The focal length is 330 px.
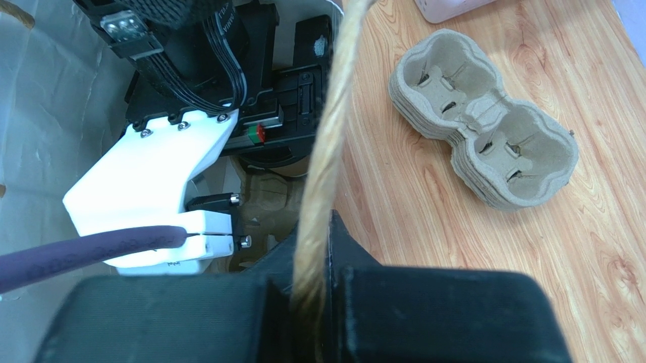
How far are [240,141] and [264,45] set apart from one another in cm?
5.0

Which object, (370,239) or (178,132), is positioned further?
(370,239)

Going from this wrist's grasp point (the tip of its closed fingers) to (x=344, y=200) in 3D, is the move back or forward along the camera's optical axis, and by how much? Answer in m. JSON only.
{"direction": "forward", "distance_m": 0.249}

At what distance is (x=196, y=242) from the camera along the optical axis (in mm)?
119

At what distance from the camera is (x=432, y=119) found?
34.0 centimetres

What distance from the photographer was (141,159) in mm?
144

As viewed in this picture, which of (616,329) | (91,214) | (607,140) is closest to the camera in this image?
(91,214)

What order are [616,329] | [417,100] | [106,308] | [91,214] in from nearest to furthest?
[106,308], [91,214], [417,100], [616,329]

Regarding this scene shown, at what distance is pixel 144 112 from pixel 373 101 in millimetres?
316

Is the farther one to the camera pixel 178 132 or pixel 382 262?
pixel 382 262

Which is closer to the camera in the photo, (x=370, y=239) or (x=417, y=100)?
(x=417, y=100)

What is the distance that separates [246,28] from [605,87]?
514 mm

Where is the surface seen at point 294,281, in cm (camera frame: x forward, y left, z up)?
(7.4, 0.5, -2.3)

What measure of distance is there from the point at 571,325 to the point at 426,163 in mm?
254

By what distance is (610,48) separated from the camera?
17.82 inches

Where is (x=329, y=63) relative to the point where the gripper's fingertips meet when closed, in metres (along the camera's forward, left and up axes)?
(0.025, -0.006, 0.080)

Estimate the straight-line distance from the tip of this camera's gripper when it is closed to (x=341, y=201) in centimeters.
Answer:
25.0

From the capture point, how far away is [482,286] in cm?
3.3

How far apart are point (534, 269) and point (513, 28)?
32.9 centimetres

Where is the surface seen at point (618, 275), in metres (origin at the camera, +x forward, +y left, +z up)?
(0.392, -0.365, -0.115)

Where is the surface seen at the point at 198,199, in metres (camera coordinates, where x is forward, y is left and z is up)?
(0.134, 0.050, -0.008)

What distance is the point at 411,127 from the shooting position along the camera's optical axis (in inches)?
16.52

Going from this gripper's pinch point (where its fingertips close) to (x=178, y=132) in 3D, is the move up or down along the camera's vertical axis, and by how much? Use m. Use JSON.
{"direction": "up", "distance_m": 0.039}

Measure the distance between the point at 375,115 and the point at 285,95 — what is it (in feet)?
0.889

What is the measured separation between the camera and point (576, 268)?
392 millimetres

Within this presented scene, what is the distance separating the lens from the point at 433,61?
0.382 m

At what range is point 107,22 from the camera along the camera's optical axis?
0.124m
